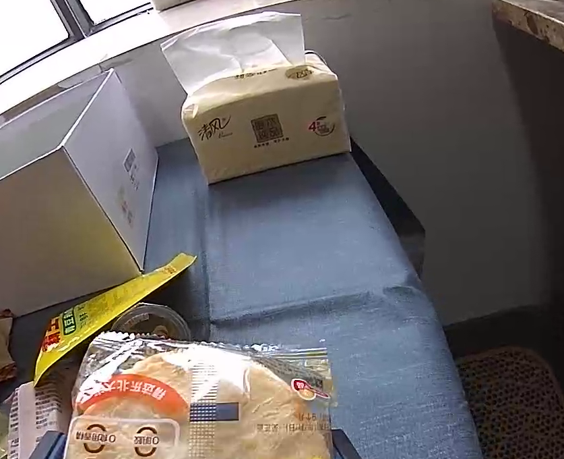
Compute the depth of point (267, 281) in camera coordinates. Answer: 10.6 in
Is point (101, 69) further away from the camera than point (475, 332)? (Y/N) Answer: N
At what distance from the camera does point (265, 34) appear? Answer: 13.1 in
